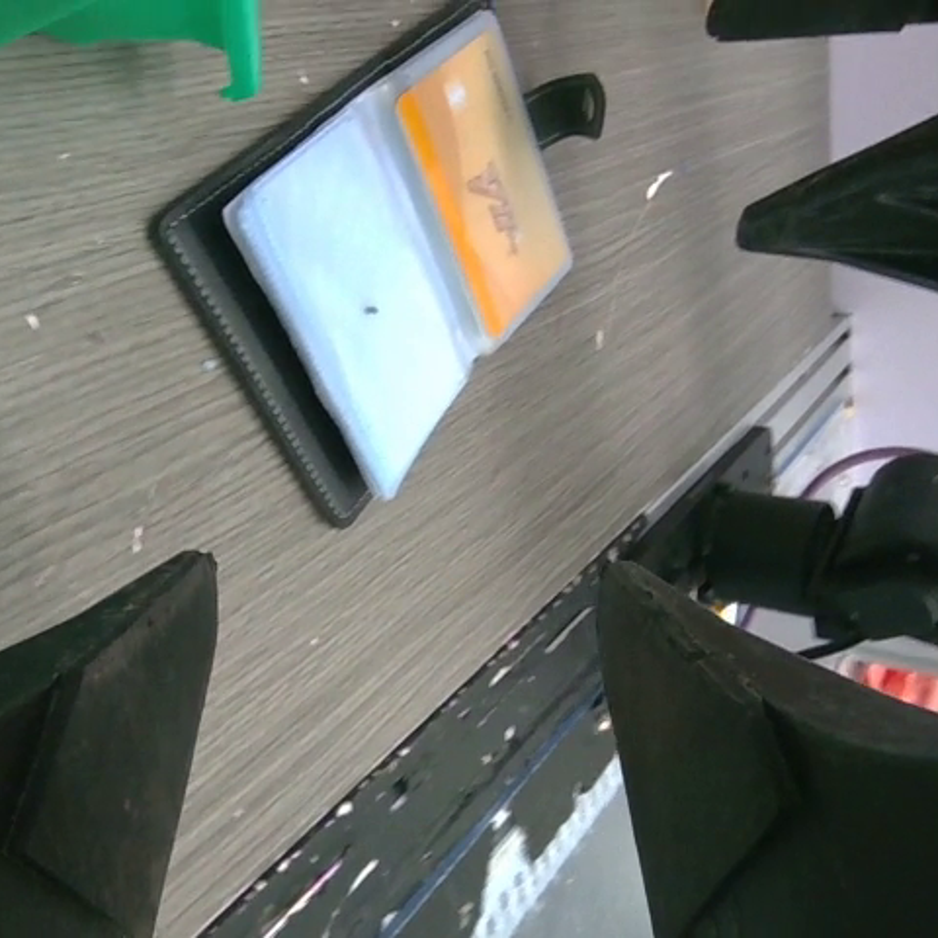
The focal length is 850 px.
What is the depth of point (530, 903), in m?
0.372
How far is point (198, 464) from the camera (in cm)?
22.0
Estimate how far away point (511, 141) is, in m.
0.285
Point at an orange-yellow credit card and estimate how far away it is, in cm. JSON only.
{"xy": [462, 112], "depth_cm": 26.5}
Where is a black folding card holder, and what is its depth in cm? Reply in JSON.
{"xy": [565, 102], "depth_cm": 29.8}
